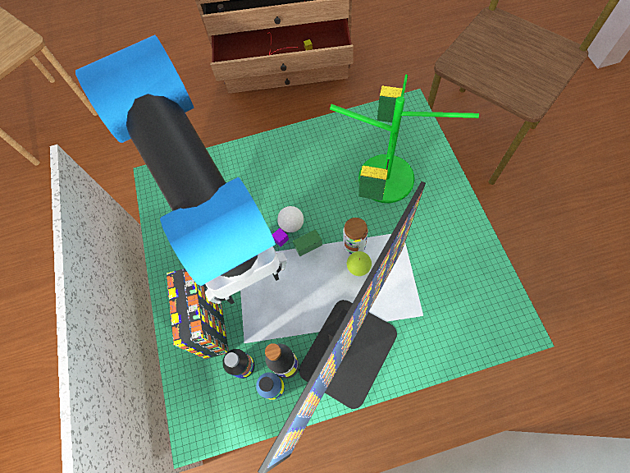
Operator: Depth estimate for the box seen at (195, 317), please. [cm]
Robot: 86.7 cm
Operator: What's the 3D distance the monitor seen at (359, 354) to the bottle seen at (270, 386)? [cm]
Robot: 23.5 cm
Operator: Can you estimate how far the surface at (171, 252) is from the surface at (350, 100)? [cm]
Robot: 134.3 cm
